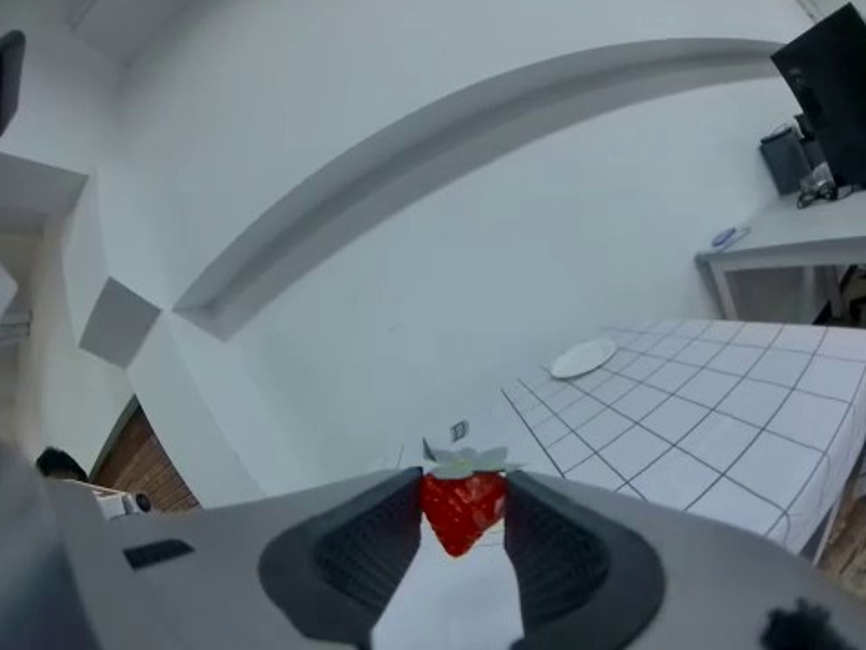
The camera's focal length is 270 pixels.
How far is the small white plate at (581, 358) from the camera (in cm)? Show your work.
True size ≈ 16.3 cm
Edges: (550, 375), (617, 342)
Size in pixels = √((617 - 550)² + (375 - 342)²) = 75 px
Distance from the camera = focal length × true size / size in pixels = 270 × 16.3 / 75 = 58.7 cm
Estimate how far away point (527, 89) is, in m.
0.62
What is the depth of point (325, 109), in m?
0.55
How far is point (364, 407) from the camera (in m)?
0.80
